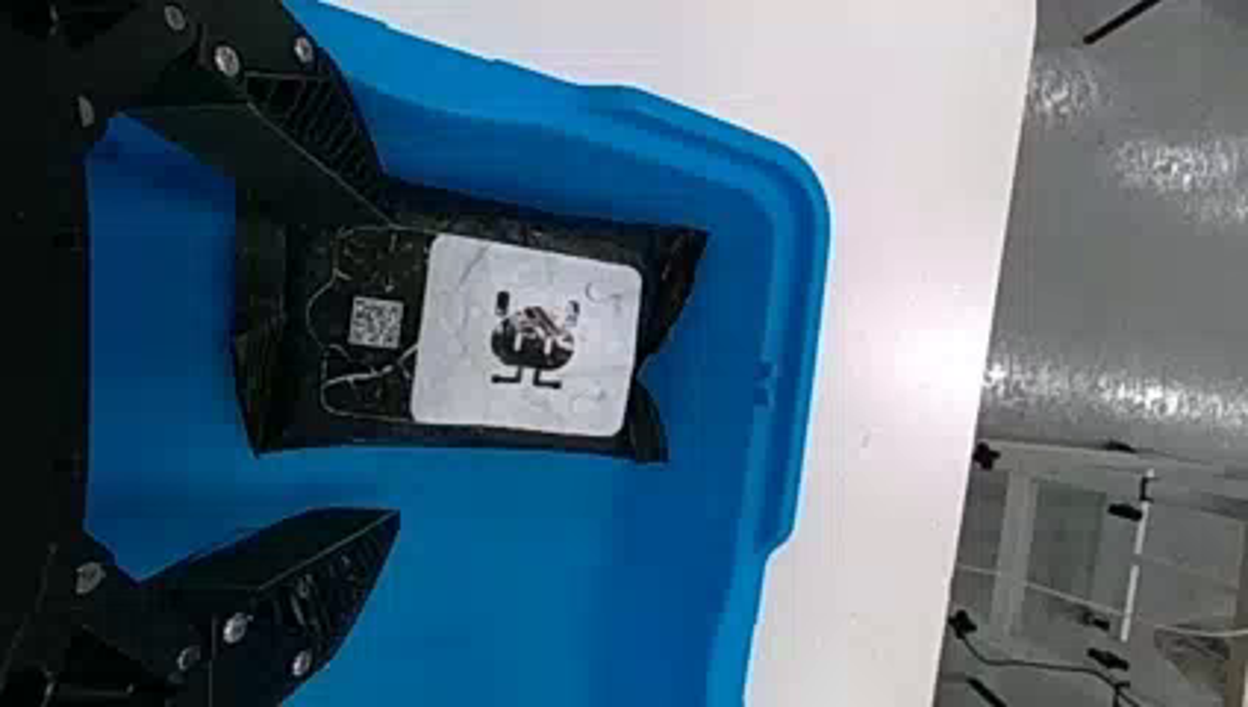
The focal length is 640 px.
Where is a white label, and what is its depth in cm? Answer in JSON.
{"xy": [525, 357], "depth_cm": 19.9}
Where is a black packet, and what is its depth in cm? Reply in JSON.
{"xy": [331, 281], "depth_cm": 18.0}
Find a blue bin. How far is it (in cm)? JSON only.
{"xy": [566, 596], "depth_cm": 24.6}
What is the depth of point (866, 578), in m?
0.320
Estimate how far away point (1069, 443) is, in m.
1.680
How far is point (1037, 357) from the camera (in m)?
1.604
